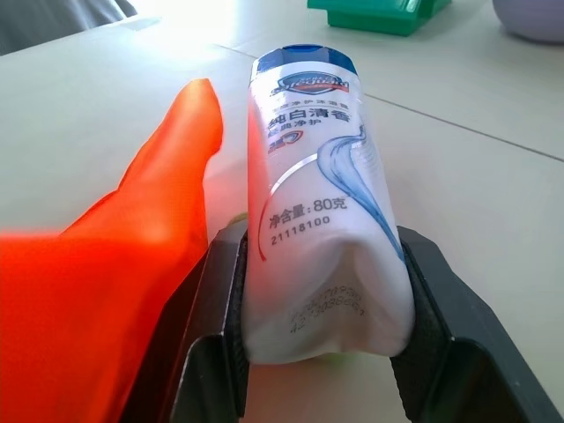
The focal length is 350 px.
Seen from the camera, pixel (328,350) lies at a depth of 72 millimeters.
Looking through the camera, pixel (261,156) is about 80 millimeters away.
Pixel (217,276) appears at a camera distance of 65 millimeters.
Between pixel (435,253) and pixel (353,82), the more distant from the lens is pixel (353,82).
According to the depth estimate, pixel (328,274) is 60 millimeters from the camera.
